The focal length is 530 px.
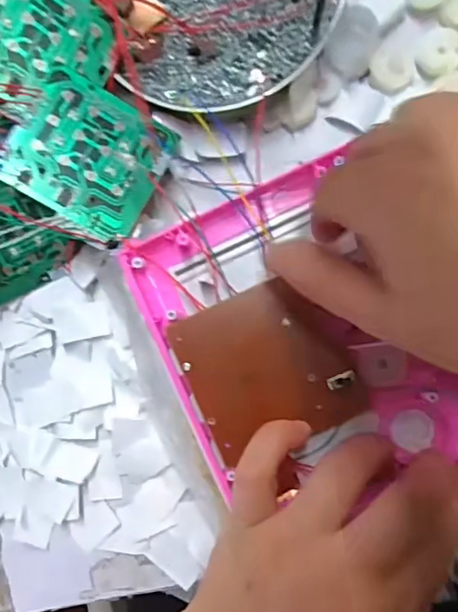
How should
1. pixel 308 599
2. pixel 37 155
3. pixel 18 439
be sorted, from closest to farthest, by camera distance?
pixel 308 599 → pixel 37 155 → pixel 18 439

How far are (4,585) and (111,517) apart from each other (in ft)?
0.26

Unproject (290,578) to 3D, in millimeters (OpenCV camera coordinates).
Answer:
(23, 103, 192)

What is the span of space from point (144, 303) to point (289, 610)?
14.3 cm

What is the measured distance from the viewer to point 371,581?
18.6 centimetres

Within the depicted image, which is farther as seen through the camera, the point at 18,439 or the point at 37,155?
the point at 18,439

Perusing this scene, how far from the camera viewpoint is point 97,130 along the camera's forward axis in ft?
0.91

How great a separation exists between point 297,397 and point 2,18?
0.762 feet

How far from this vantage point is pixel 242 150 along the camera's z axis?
11.87 inches

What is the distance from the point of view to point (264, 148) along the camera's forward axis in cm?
30.2

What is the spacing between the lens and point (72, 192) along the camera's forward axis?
0.27 metres

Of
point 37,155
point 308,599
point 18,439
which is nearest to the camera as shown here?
point 308,599

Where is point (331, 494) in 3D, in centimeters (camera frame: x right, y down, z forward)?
(3.9, 7.2, 19.9)

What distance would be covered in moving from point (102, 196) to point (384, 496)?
192 mm

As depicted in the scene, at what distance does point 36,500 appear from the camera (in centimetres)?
28.8

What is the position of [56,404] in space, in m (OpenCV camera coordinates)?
(-0.098, 0.056, 0.294)

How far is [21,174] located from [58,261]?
0.05 m

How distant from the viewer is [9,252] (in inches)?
11.47

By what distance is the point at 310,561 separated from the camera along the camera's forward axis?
0.19m

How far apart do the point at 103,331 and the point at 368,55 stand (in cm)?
20.3

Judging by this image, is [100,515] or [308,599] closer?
[308,599]

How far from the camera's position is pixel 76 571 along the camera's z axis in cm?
28.7

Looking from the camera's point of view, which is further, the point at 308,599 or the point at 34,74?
the point at 34,74
